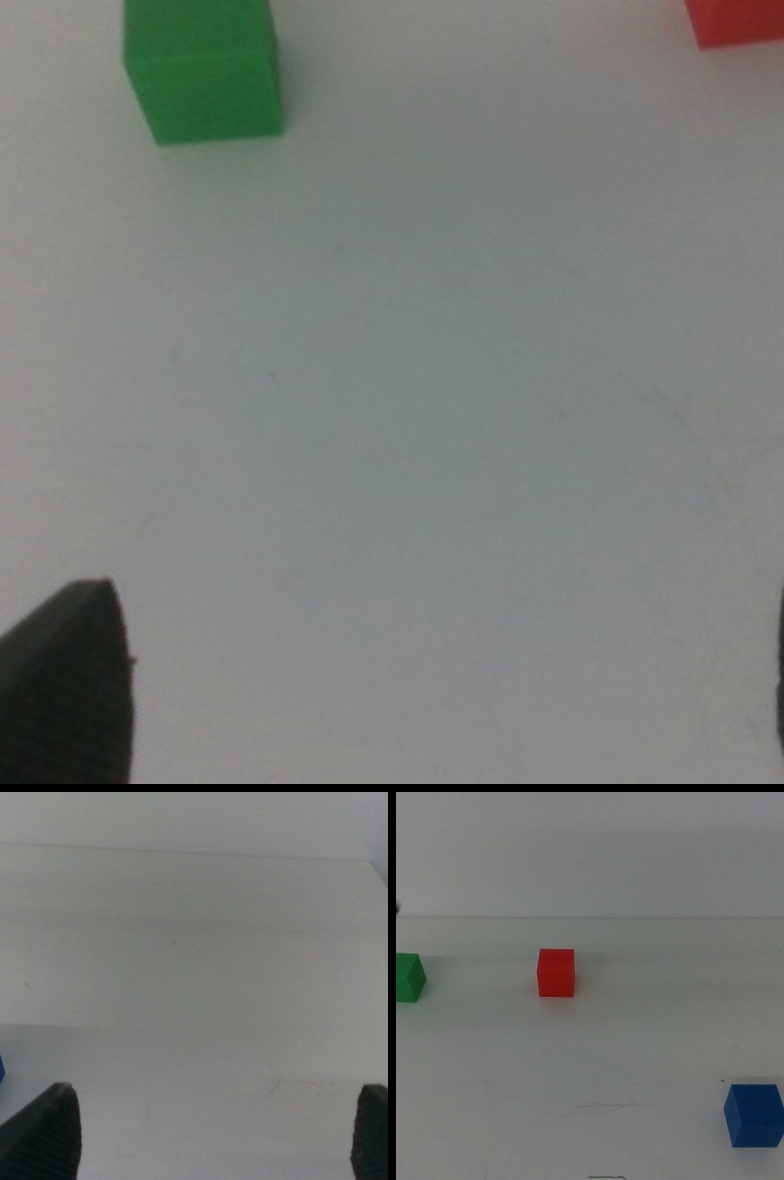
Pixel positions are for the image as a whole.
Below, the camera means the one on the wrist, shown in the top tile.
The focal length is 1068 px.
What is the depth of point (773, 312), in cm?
38.9
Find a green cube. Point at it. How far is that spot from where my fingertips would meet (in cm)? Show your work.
Where the fingertips would meet: at (464, 650), depth ≈ 11.9 cm
Green cube: at (204, 41), depth ≈ 38.8 cm
Forward = object depth − fingertip depth = 38.8 − 11.9 = 26.9 cm
Right of the fingertips ≈ -8.5 cm
Down from the fingertips ≈ -15.1 cm
Total distance = √(forward² + right² + down²) = √(26.9² + (-8.5)² + (-15.1)²) = 32.0 cm
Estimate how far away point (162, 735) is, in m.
0.337
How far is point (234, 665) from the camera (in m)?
0.345
